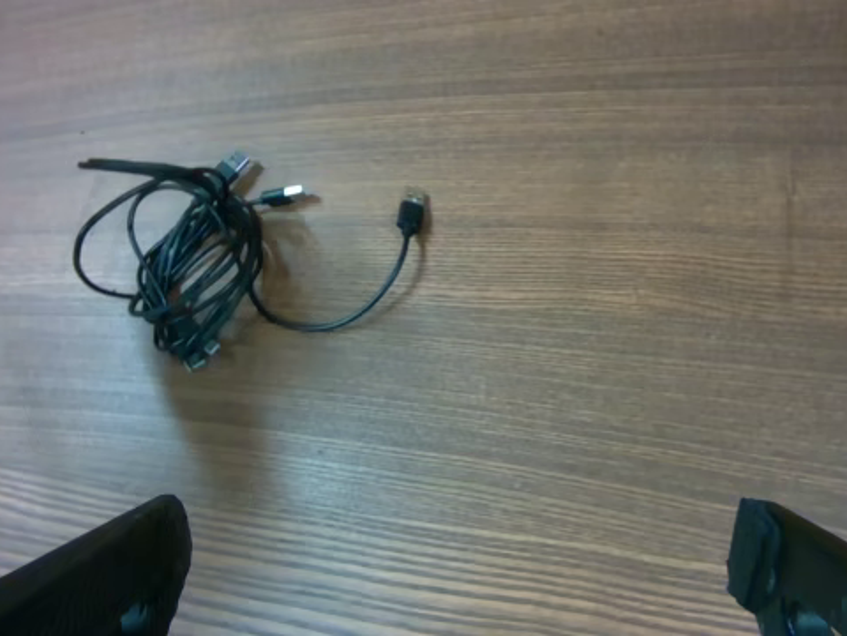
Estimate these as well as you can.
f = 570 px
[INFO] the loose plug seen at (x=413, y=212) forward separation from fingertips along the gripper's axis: 27.3 cm
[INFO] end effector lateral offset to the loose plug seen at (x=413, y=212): left: 3.6 cm
